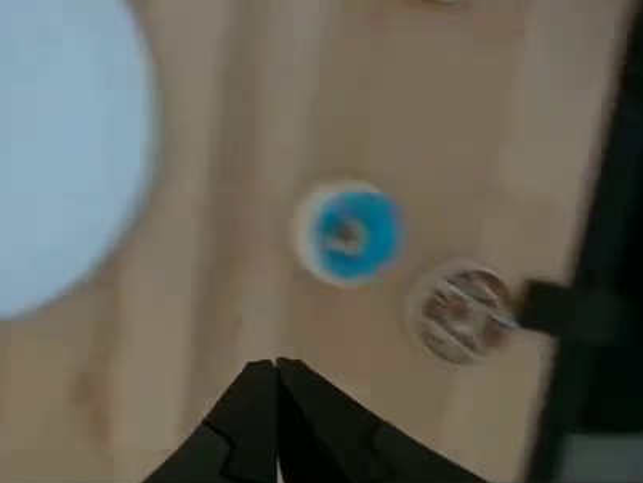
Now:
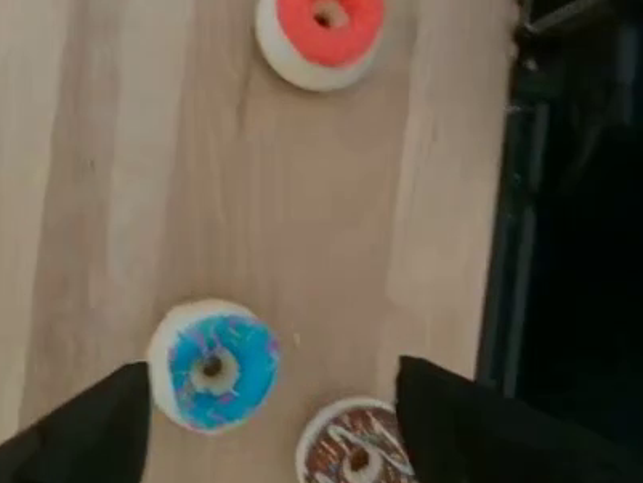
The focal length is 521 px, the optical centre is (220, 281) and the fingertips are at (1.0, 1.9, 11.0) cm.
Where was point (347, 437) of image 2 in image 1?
[455, 293]
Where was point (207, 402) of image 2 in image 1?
[340, 259]
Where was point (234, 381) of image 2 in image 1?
[363, 246]
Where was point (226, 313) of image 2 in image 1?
[359, 189]
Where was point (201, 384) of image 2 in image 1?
[337, 246]
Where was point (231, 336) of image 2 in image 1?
[362, 208]
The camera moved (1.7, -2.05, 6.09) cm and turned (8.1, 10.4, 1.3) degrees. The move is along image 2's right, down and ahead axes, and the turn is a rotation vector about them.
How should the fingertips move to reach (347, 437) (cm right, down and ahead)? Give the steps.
In image 1: (455, 293)
Lens distortion: small
Without the rotation = (455, 293) rotated by (-8.1, -10.4, -1.3) degrees = (352, 361)
Shift in y = 361 - 437 = -76 px
Pixels from centre = 361 - 281 = 80 px
Depth = (focal length × move down - pixels from centre × move ahead) / shift = (521 × (-2.05) - 80 × 6.09) / (-76) = (-1068.05 - 487.2) / (-76) = -1555.25 / (-76) = 20.5 cm
Right of the camera = (x - centre x) × depth / focal length = (347 - 220) × 20.5 / 521 = 5.0 cm
Down from the camera = (y - centre y) × depth / focal length = (437 - 281) × 20.5 / 521 = 6.1 cm
Offset = (right, down, depth) - fingertips = (5.0, 6.1, 20.5) - (1.0, 1.9, 11.0) = (4.0, 4.2, 9.5) cm
If I closed now, would that point be between the fingertips? no
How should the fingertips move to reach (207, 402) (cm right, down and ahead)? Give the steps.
In image 1: (340, 259)
Lens distortion: small
Without the rotation = (340, 259) rotated by (-8.1, -10.4, -1.3) degrees = (244, 331)
Shift in y = 331 - 402 = -71 px
Pixels from centre = 331 - 281 = 50 px
Depth = (focal length × move down - pixels from centre × move ahead) / shift = (521 × (-2.05) - 50 × 6.09) / (-71) = (-1068.05 - 304.5) / (-71) = -1372.55 / (-71) = 19.3 cm
Right of the camera = (x - centre x) × depth / focal length = (207 - 220) × 19.3 / 521 = -0.5 cm
Down from the camera = (y - centre y) × depth / focal length = (402 - 281) × 19.3 / 521 = 4.5 cm
Offset = (right, down, depth) - fingertips = (-0.5, 4.5, 19.3) - (1.0, 1.9, 11.0) = (-1.5, 2.6, 8.3) cm
If I closed now, would that point be between the fingertips? no
